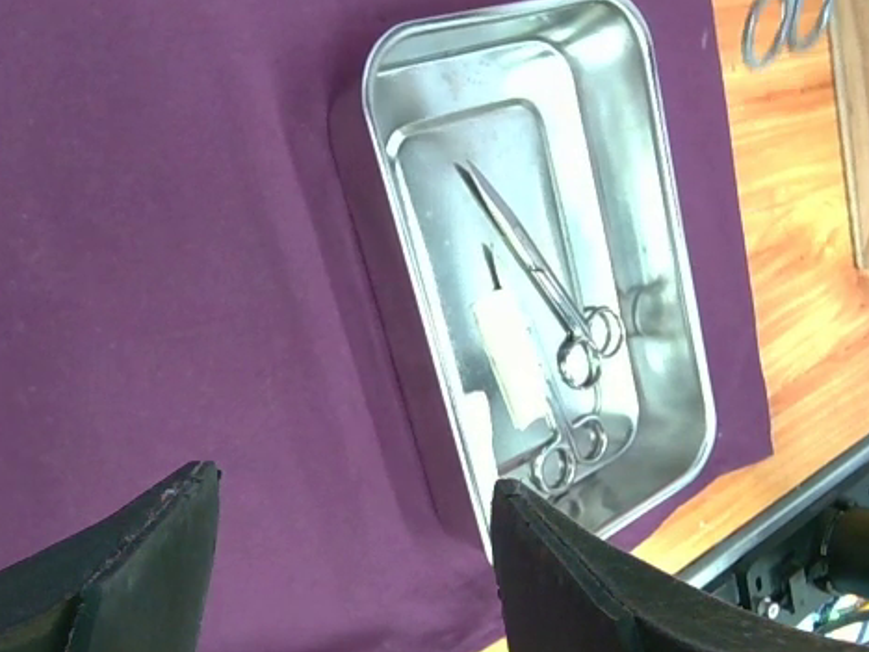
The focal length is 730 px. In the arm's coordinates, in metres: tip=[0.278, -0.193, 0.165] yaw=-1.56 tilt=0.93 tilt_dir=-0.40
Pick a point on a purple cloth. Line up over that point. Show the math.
Purple cloth: at (56, 270)
Spot straight below the gripper: (172, 421)
Gap right in the image ≈ -0.043 m
Gap up in the image ≈ 0.054 m
Image right, in the arm's axes = (cos(yaw), sin(yaw)) = (cos(-1.56), sin(-1.56)) = (0.011, -1.000)
Image up, in the arm's axes = (-sin(yaw), cos(yaw)) = (1.000, 0.011)
Move = gap right * image right + gap up * image up = -0.043 * (0.011, -1.000) + 0.054 * (1.000, 0.011) = (0.054, 0.044) m
Target = tip + move = (0.278, -0.193) + (0.054, 0.044) = (0.332, -0.149) m
Length of the move = sqrt(0.054^2 + 0.044^2) = 0.070 m
Lined up to begin with (within 0.02 m)? 0.070 >= 0.02, so no
